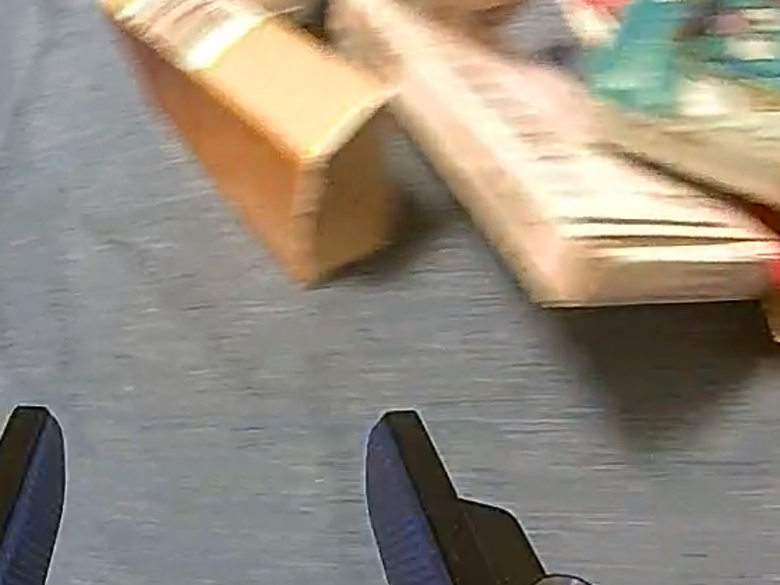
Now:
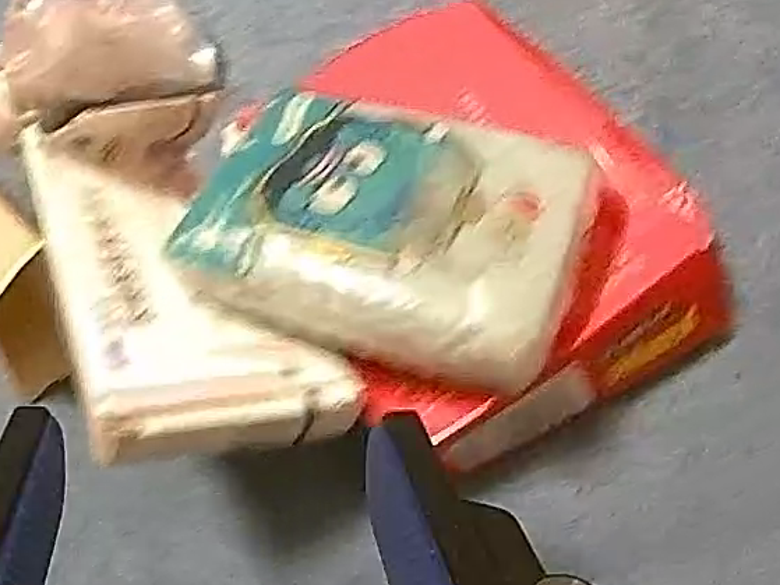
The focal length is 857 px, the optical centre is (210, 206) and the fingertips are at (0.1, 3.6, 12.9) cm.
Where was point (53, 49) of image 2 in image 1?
out of view
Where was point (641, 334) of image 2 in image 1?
out of view
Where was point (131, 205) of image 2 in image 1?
[483, 61]
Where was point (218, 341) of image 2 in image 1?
[636, 187]
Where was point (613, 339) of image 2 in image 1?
out of view
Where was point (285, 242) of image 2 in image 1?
[713, 86]
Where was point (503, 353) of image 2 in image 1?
out of view
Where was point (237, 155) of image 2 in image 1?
[630, 10]
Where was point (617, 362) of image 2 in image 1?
out of view
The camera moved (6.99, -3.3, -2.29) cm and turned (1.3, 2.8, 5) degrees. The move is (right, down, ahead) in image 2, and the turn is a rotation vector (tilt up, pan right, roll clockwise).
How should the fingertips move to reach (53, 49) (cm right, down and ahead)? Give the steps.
Match in image 1: out of view, so can't triangulate
Estimated depth ≈ 25.0 cm
Right of the camera ≈ -4.7 cm
Down from the camera ≈ -4.7 cm
Offset = (right, down, depth) - fingertips = (-4.7, -4.7, 25.0) - (0.1, 3.6, 12.9) = (-4.8, -8.3, 12.1) cm
Between the fingers? no
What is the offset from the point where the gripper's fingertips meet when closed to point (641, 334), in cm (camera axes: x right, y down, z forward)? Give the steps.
Match in image 1: out of view, so can't triangulate
Estimated depth ≈ 15.2 cm
Right of the camera ≈ 8.5 cm
Down from the camera ≈ 2.5 cm
Offset = (right, down, depth) - fingertips = (8.5, 2.5, 15.2) - (0.1, 3.6, 12.9) = (8.4, -1.1, 2.3) cm
Between the fingers? no
